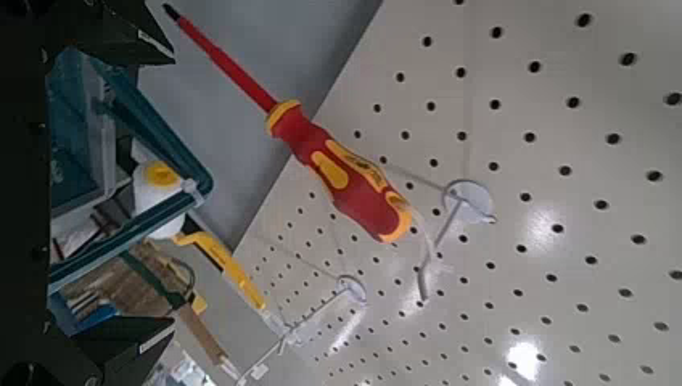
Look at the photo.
From the viewpoint, the point at (x=335, y=49) is farther than the point at (x=665, y=127) by approximately 0.111 m.
In camera coordinates, the point at (x=345, y=60) has a depth of 0.287 m.
The camera depth at the point at (x=219, y=73) is 0.375 m.
The point at (x=391, y=37) sits 0.229 m from the camera.
The direct distance between the point at (x=391, y=37) and the point at (x=665, y=127) works out to 0.158 m.
The camera is separated from the point at (x=603, y=328) by 0.240 m.
